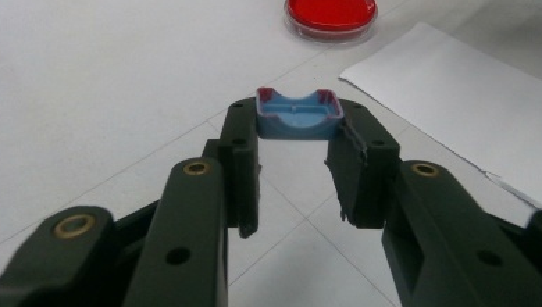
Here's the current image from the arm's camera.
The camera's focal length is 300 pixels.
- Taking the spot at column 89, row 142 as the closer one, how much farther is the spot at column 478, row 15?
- about 7.9 cm
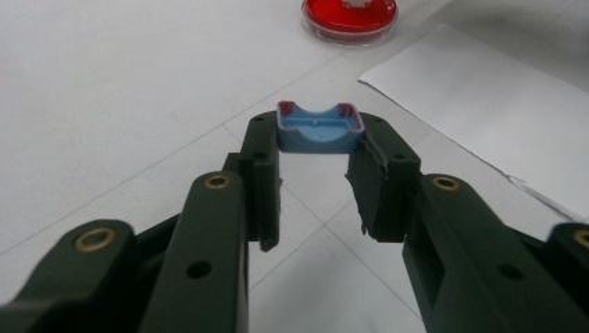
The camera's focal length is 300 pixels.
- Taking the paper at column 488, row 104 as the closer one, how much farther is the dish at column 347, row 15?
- about 4.0 cm
